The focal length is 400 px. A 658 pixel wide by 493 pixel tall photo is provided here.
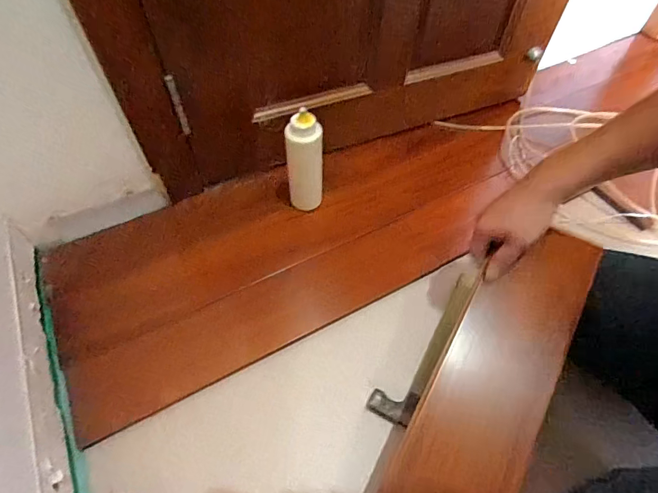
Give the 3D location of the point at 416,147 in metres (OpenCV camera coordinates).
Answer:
(0.196, -0.223, 0.899)

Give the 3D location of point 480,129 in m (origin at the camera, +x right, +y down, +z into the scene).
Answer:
(0.358, -0.276, 0.943)

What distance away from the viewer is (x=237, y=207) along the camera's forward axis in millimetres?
779

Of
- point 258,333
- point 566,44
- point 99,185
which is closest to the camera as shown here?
point 258,333

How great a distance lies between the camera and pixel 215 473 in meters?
0.55

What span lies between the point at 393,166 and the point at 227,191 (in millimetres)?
359

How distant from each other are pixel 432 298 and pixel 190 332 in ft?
1.36

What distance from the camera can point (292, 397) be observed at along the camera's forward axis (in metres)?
0.61

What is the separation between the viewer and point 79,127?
64.5 cm

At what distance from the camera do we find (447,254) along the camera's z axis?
0.75 m

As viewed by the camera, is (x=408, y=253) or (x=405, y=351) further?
(x=408, y=253)

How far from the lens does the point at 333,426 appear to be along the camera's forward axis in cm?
59.7

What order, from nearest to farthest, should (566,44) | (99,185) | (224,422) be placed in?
1. (224,422)
2. (99,185)
3. (566,44)

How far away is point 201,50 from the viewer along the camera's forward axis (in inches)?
25.73

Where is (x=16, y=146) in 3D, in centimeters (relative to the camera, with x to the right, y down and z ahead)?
(-49.7, -16.0, 63.1)

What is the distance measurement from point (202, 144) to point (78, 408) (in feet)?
1.59

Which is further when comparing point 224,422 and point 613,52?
point 613,52

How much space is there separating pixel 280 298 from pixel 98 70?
446 mm

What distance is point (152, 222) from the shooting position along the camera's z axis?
77.2 cm

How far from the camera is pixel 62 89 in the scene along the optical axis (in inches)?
23.33

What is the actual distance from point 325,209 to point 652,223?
65.6 centimetres

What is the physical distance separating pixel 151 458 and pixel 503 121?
105.4cm

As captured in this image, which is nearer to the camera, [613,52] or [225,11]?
[225,11]
